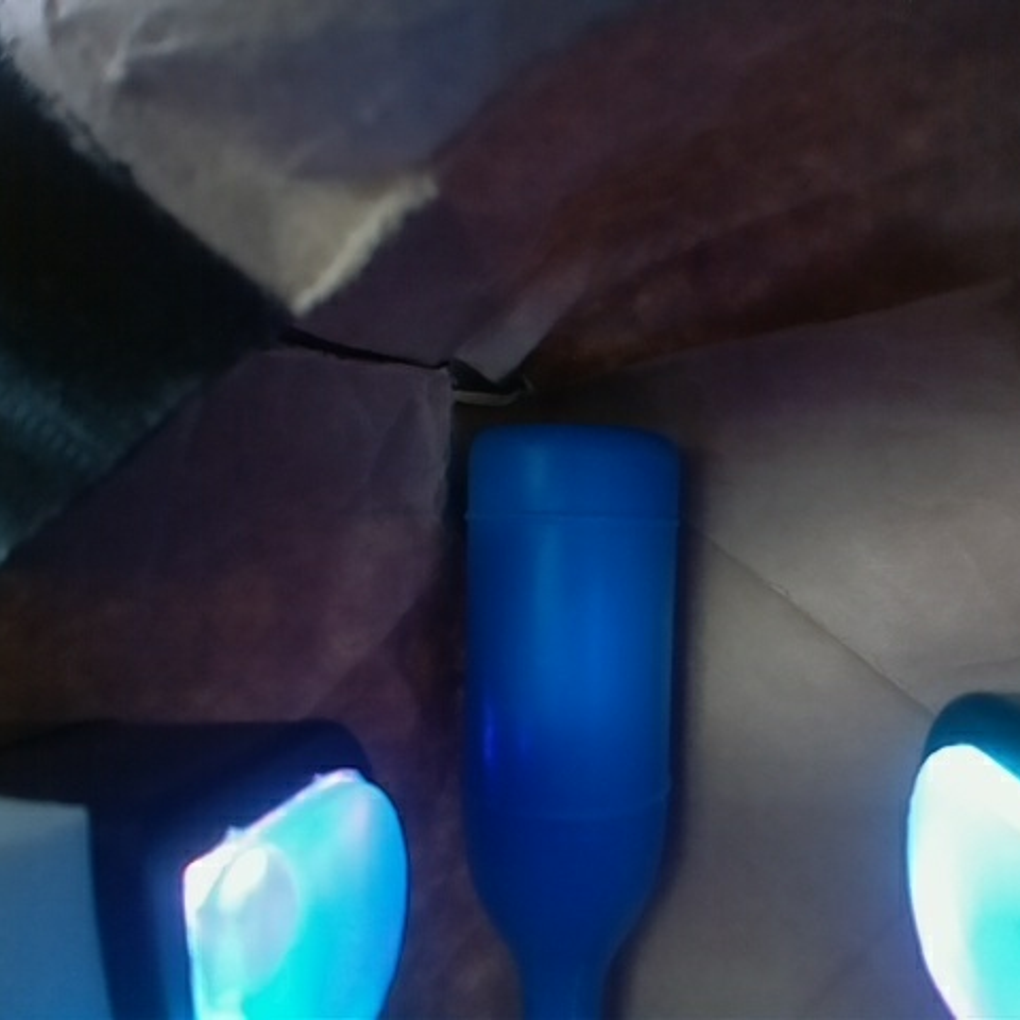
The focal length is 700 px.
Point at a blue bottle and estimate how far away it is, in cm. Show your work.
Position in the image: (570, 500)
Edge pixels: (467, 719), (669, 726)
Size in the image = √((669 - 467)² + (726 - 719)²) = 202 px
True size ≈ 3.1 cm
Depth = focal length × true size / size in the image = 700 × 3.1 / 202 = 10.7 cm
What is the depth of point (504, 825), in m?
0.102
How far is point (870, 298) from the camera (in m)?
0.108
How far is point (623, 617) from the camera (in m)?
0.103
